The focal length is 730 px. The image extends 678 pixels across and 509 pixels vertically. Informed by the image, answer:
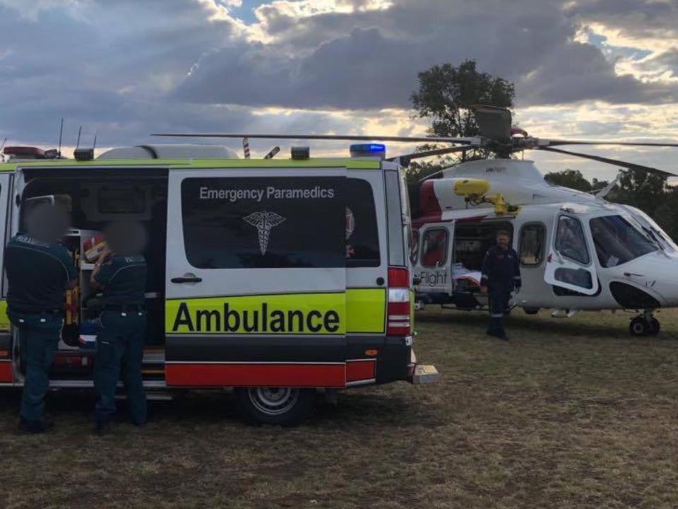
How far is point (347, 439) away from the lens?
5873mm

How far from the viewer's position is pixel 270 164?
5.97m

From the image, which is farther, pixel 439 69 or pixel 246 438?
pixel 439 69

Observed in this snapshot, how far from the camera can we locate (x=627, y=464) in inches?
209

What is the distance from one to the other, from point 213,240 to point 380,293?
1417mm

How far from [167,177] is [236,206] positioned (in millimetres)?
671

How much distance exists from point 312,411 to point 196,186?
228cm

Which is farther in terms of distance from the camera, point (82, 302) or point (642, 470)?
point (82, 302)

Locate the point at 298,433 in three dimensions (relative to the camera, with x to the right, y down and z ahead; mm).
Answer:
(-336, 1477, 5980)

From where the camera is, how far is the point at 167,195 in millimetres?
6091

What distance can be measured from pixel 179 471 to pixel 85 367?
1.73 meters

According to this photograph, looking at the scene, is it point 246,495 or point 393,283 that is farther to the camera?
point 393,283

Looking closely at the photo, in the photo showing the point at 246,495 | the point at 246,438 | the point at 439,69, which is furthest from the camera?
the point at 439,69

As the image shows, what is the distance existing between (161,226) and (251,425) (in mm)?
2082

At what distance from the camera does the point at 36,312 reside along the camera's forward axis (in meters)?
5.64

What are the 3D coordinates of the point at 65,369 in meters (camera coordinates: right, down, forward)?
(-2.36, 0.99, 6.20)

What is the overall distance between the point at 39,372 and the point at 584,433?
4511 millimetres

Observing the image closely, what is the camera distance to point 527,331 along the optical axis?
528 inches

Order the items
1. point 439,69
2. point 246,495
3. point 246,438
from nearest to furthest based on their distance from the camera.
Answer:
point 246,495
point 246,438
point 439,69

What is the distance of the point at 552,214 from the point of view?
42.6 ft

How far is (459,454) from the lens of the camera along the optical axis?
5492mm

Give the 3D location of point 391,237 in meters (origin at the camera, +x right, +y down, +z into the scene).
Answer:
(0.43, -0.14, 5.94)

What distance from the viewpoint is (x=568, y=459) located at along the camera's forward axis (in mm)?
5403
